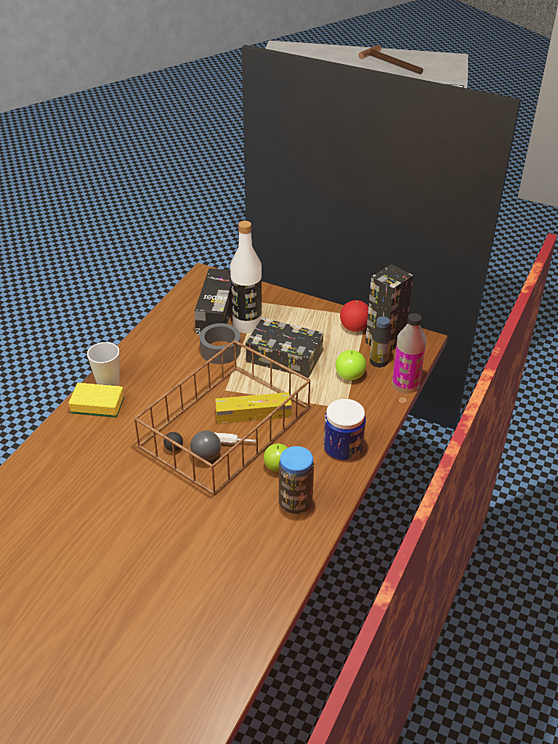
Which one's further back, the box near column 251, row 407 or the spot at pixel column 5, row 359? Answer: spot at pixel column 5, row 359
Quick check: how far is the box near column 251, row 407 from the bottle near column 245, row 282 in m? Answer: 0.34
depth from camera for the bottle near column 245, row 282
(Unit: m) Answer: 2.16
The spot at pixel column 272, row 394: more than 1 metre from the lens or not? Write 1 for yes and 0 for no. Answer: 1
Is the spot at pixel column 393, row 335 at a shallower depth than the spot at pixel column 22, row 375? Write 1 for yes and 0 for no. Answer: 1
